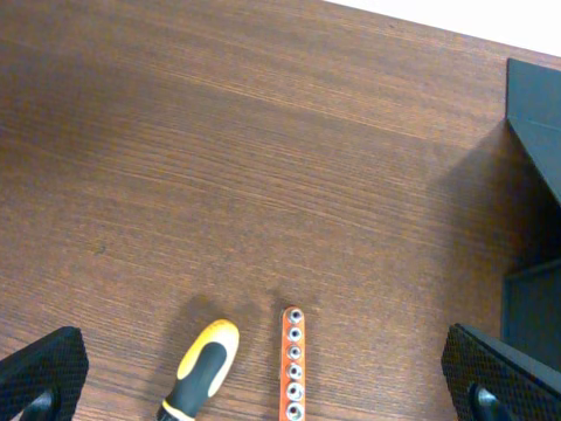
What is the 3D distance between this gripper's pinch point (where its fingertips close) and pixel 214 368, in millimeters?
170

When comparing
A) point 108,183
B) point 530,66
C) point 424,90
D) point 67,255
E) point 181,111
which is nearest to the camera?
point 67,255

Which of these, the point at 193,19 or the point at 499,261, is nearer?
the point at 499,261

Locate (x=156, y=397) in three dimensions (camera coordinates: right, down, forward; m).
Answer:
(-0.087, 0.130, 0.259)

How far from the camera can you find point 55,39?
0.360 metres

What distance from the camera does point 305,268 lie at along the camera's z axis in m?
0.306

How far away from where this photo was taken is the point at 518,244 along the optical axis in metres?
0.336

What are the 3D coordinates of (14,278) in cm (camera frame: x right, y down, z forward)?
(-20.0, 5.1, 27.6)

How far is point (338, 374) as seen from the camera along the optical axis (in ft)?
0.917

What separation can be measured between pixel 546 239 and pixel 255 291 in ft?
0.863

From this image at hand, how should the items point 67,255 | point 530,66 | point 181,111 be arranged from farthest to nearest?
point 530,66 > point 181,111 > point 67,255

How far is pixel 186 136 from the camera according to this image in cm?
33.7

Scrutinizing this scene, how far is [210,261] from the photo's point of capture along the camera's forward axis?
29.9 cm

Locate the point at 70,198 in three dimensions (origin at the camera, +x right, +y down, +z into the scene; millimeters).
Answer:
(-172, -10, 304)

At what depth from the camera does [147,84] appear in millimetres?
352

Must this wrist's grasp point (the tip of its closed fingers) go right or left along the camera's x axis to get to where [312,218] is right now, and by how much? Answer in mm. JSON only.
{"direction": "right", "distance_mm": 31}

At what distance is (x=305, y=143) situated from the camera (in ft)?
1.146

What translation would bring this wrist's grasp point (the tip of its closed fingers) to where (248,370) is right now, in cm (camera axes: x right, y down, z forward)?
(-1.9, 8.2, 17.8)

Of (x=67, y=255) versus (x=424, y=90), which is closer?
(x=67, y=255)

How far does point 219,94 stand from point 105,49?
0.398ft

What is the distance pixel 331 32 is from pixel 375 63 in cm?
5.9

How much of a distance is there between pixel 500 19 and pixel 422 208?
23.6 centimetres

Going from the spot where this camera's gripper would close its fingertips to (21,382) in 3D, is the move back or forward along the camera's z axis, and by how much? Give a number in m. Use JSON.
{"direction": "back", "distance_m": 0.026}

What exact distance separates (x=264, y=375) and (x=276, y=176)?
16.2 centimetres

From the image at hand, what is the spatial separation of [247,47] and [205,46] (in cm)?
4.2

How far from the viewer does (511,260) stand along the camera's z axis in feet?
1.083

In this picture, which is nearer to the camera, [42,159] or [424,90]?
[42,159]
